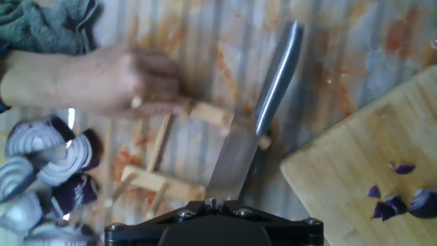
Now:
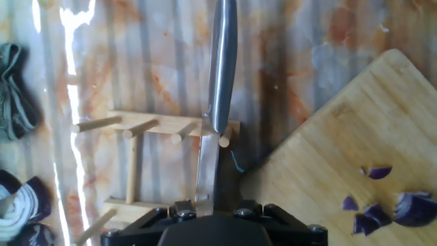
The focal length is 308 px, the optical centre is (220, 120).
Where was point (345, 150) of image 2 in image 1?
[380, 146]
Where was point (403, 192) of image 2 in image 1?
[421, 188]
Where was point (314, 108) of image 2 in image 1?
[358, 106]
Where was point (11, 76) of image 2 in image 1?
[83, 29]
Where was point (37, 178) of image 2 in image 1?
[91, 131]
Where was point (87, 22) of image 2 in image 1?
out of view
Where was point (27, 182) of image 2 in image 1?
[83, 133]
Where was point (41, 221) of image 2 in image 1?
[88, 172]
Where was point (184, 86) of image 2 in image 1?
[245, 66]
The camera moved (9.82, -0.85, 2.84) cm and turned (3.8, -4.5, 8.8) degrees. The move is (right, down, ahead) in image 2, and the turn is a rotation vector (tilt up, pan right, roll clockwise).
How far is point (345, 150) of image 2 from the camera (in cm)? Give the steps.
Same point in image 1: (380, 146)
Lens distortion: small
With the camera's turn undone = (380, 146) rotated by (-3.8, 4.5, -8.8) degrees = (417, 140)
Disparity in x = 417 - 345 = 72 px
Pixels from centre = 417 - 220 = 197 px
Depth = (focal length * move right - pixels from centre * move ahead) / disparity = (308 * 9.82 - 197 * 2.84) / 72 = (3024.56 - 559.48) / 72 = 2465.08 / 72 = 34.2 cm
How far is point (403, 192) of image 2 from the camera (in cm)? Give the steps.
Same point in image 1: (421, 188)
Lens distortion: small
With the camera's turn undone = (421, 188) rotated by (-3.8, 4.5, -8.8) degrees = (471, 178)
Disparity in x = 471 - 403 = 68 px
Pixels from centre = 471 - 220 = 251 px
Depth = (focal length * move right - pixels from centre * move ahead) / disparity = (308 * 9.82 - 251 * 2.84) / 68 = (3024.56 - 712.84) / 68 = 2311.72 / 68 = 34.0 cm
